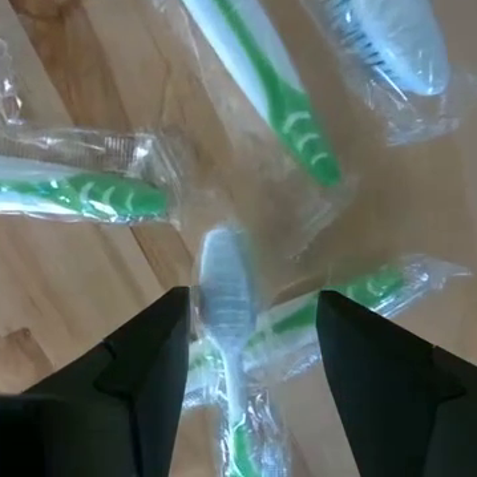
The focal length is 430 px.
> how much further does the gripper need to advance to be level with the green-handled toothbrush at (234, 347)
0.7 cm more.
